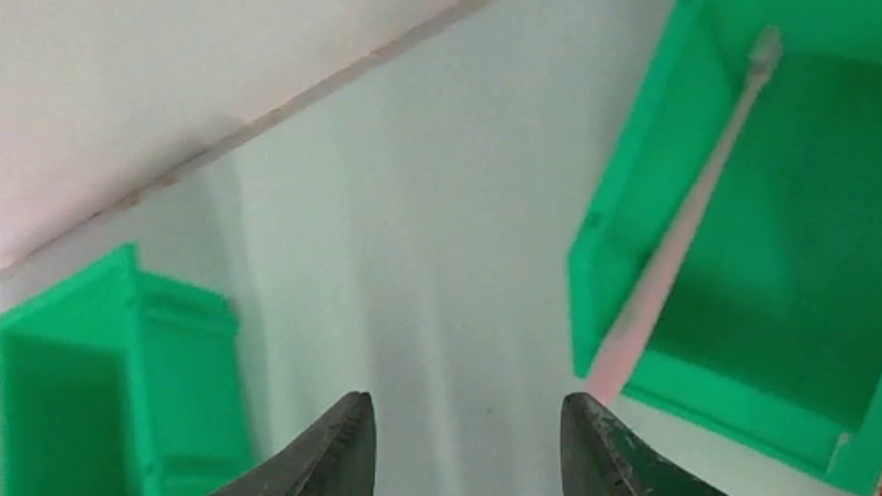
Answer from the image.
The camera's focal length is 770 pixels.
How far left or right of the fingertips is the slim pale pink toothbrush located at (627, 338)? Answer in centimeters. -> 6.1 centimeters right
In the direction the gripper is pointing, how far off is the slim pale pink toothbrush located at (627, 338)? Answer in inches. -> 3.9 inches
